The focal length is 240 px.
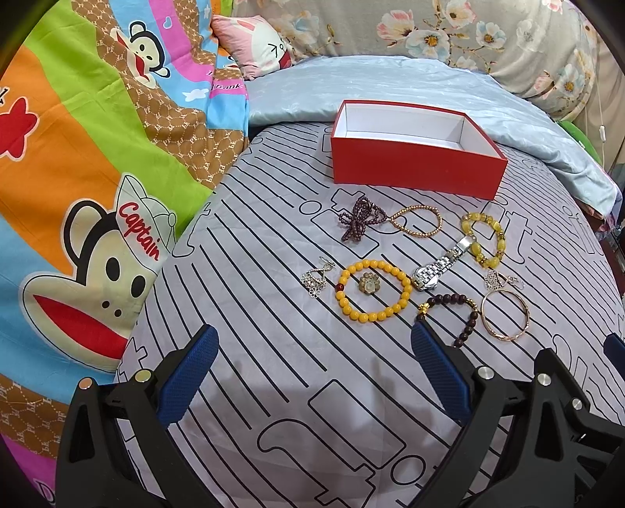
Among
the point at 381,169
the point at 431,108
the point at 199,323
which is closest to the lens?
the point at 199,323

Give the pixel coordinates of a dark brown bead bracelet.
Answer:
[457, 317]

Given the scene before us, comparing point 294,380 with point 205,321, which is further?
point 205,321

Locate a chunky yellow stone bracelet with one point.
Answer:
[482,238]

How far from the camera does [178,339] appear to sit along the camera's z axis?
0.616 ft

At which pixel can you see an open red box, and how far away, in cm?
(413, 167), 25.8 cm

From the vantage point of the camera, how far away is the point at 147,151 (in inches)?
10.27

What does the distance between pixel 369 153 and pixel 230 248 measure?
0.629ft

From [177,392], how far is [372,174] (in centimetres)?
28.9

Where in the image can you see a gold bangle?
[506,314]

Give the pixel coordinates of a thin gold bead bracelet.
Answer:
(418, 220)

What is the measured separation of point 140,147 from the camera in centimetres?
24.8

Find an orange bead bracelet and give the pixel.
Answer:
(372, 291)

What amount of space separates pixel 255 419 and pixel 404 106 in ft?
1.572

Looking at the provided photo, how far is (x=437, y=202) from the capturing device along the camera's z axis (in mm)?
262

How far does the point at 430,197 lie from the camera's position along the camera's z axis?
0.268m

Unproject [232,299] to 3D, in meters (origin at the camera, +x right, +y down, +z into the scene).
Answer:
(-0.074, 0.042, 0.212)

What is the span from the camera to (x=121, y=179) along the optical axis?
0.665 ft

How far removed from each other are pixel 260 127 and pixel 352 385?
0.501m

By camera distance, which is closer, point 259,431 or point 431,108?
point 259,431

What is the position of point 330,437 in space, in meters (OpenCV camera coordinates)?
(0.013, 0.129, 0.133)

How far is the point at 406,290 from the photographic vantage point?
19.7 cm

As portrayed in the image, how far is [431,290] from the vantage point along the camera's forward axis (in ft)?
0.652
